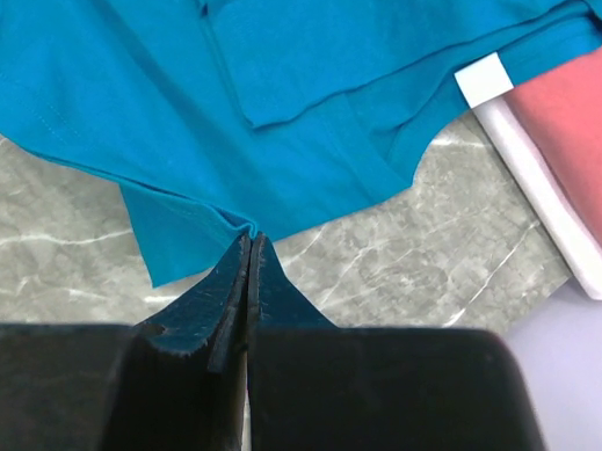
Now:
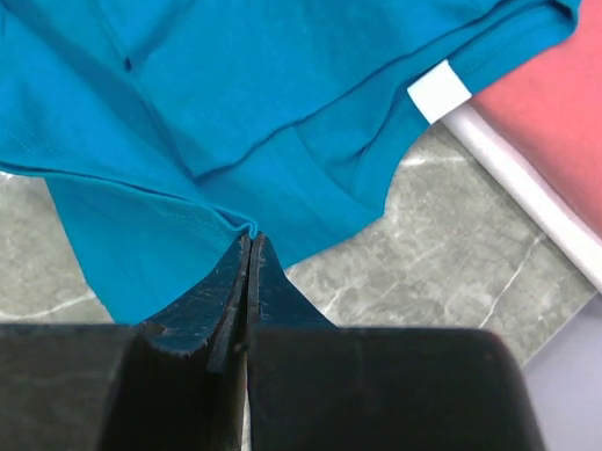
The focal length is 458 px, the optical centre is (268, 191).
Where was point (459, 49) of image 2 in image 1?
[509, 44]
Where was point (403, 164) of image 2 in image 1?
[433, 142]
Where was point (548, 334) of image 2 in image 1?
[528, 309]
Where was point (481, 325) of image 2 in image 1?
[476, 295]
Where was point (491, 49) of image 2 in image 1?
[536, 48]
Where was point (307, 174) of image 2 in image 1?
[353, 139]
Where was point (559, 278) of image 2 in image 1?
[544, 261]
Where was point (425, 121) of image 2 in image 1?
[465, 104]
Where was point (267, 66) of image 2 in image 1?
[331, 34]
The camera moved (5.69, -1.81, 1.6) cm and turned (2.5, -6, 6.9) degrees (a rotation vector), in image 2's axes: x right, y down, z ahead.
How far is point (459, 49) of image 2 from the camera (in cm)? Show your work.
Match in image 1: (509, 44)
Lens distortion: small
Corrected for the turn = (509, 44) rotated by (-2.5, 6, -6.9) degrees = (550, 26)
Parallax in x = 550 - 459 = 91 px
Pixels from centre = 550 - 268 = 282 px
Depth = (focal length · move right - pixels from centre · move ahead) / parallax = (458 · 5.69 - 282 · 1.6) / 91 = (2606.02 - 451.2) / 91 = 2154.82 / 91 = 23.7 cm
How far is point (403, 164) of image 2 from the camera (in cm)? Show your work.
Match in image 1: (433, 142)
Lens distortion: small
Corrected for the turn = (433, 142) rotated by (-2.5, 6, -6.9) degrees = (482, 137)
Parallax in x = 482 - 403 = 79 px
Pixels from centre = 482 - 268 = 214 px
Depth = (focal length · move right - pixels from centre · move ahead) / parallax = (458 · 5.69 - 214 · 1.6) / 79 = (2606.02 - 342.4) / 79 = 2263.62 / 79 = 28.7 cm
